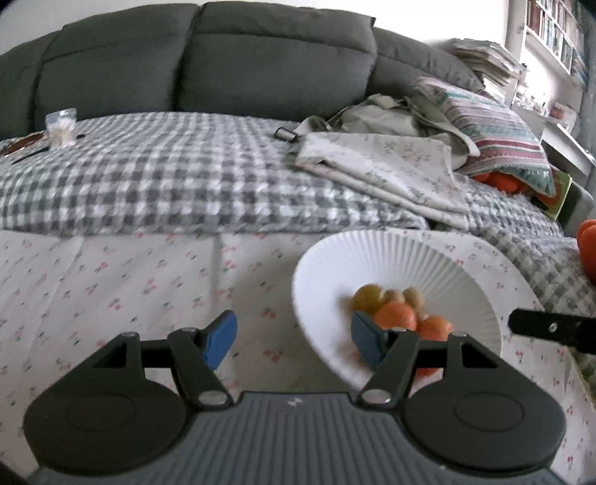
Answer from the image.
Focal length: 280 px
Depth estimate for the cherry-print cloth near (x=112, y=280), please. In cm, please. 25.0 centimeters
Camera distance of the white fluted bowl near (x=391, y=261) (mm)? 304 millimeters
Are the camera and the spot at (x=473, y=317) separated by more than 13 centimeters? yes
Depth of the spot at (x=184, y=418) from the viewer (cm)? 5.0 centimeters
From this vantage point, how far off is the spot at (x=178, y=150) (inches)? 14.9 inches
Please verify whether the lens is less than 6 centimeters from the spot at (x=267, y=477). yes
